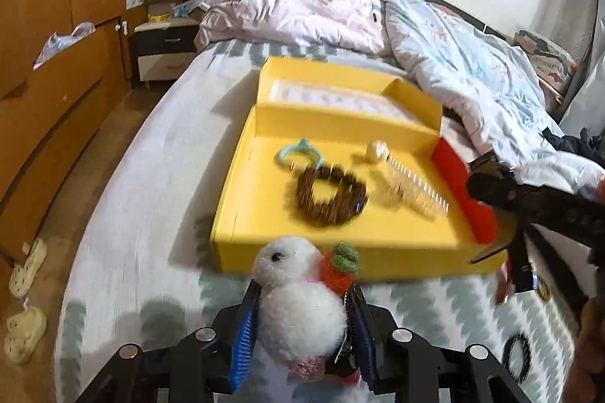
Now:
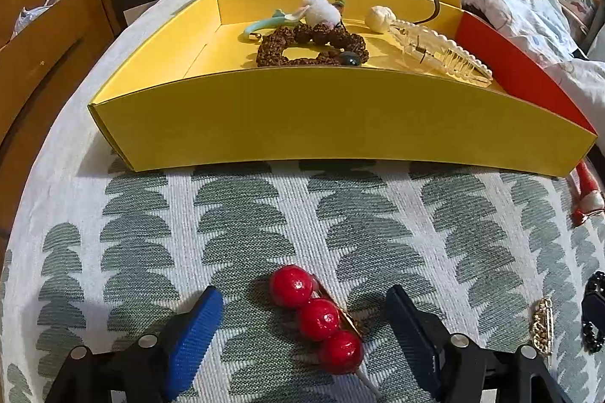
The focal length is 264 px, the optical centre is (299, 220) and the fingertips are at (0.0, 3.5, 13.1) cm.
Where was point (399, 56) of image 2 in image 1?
[387, 191]
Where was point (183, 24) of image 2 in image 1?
[241, 151]
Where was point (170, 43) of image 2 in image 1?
[237, 173]
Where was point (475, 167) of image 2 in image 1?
[425, 276]
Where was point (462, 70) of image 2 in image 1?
[427, 203]
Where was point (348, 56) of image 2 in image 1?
[356, 204]
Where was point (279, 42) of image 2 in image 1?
[310, 183]
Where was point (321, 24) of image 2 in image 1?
[337, 168]
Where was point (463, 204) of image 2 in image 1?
[414, 299]
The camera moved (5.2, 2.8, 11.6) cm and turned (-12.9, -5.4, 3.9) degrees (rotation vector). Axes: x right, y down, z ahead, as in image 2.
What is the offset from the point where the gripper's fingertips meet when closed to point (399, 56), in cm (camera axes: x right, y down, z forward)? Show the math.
In image 1: (387, 191)
Lens distortion: too large to triangulate
Depth by eye ~ 19.4 cm
Right of the camera ~ 9.2 cm
Down from the camera ~ -14.9 cm
From the fingertips = (right, down, depth) - fingertips = (9.2, -14.9, 19.4) - (0.0, 3.5, 13.1) = (9.2, -18.4, 6.3) cm
Would the fingertips close on that exact spot? no
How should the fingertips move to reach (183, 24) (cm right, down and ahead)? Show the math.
In image 1: (241, 151)
Lens distortion: too large to triangulate
Depth by eye ~ 16.4 cm
Right of the camera ~ -10.0 cm
Down from the camera ~ -17.0 cm
From the fingertips = (right, down, depth) - fingertips = (-10.0, -17.0, 16.4) - (0.0, 3.5, 13.1) = (-10.0, -20.5, 3.3) cm
Would the fingertips close on that exact spot? no
